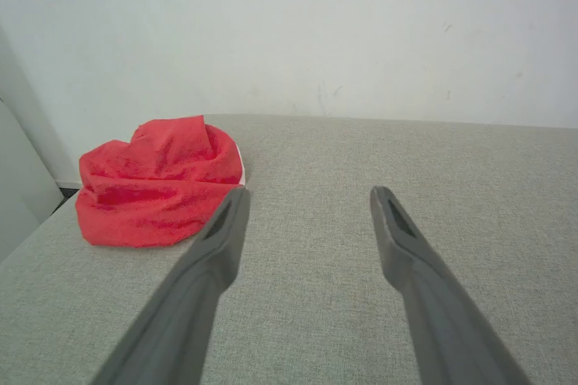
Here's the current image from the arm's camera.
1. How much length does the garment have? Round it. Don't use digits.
Seven inches
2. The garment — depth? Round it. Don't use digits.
Twelve inches
